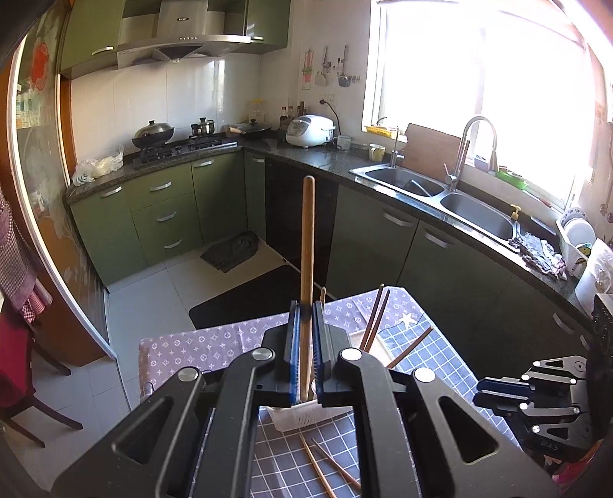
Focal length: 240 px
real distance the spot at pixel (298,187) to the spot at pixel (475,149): 104 cm
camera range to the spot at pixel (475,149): 96 cm
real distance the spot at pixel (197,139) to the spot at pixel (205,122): 15 cm
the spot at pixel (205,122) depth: 146 cm
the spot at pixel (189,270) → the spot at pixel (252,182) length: 80 cm
